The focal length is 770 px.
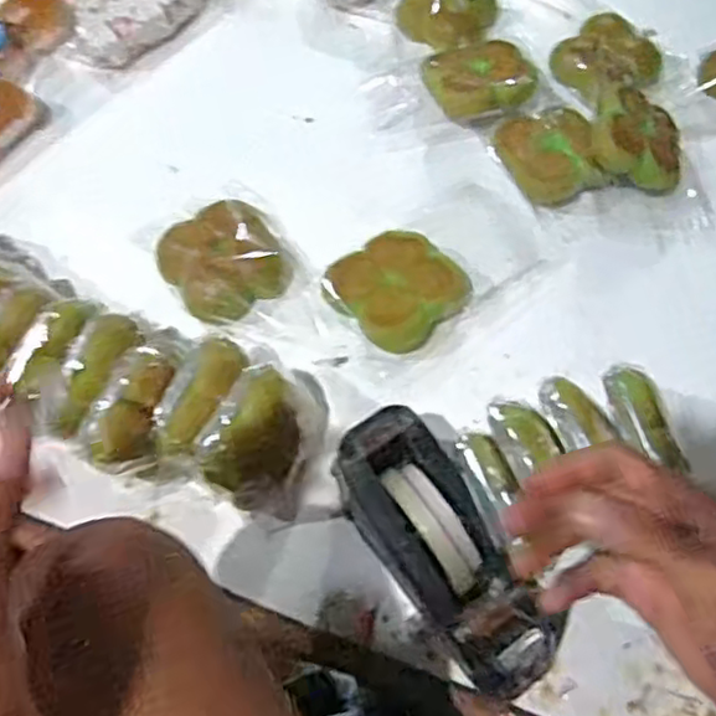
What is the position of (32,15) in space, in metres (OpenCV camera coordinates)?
(-0.353, -0.374, 0.828)

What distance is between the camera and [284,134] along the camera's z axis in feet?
2.590

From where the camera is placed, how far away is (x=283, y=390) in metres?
0.609

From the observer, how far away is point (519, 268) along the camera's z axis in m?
0.709

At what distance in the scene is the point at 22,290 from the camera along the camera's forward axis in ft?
2.060

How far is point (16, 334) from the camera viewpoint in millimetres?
632

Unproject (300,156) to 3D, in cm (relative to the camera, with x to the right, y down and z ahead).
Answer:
(-5.8, -20.8, 77.8)

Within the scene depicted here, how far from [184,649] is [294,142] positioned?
0.533m

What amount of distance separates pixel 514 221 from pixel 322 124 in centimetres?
22.7

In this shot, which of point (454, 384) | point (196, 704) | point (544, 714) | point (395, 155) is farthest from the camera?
point (395, 155)

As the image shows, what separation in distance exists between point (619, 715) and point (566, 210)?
0.416 meters

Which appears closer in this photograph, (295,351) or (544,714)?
(544,714)

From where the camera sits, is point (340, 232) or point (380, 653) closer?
point (380, 653)

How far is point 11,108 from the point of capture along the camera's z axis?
0.791 m

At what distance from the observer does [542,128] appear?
71.3cm

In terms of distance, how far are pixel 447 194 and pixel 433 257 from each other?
92 mm

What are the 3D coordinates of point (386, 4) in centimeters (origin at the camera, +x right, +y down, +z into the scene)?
(3.2, -41.0, 84.7)

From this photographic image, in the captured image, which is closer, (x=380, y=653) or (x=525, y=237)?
(x=380, y=653)

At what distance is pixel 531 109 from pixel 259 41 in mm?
322

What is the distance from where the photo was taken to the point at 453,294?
2.266 ft

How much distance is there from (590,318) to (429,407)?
0.171 m

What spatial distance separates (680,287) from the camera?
0.679m

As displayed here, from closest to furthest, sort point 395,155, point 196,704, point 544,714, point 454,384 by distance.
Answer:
1. point 196,704
2. point 544,714
3. point 454,384
4. point 395,155
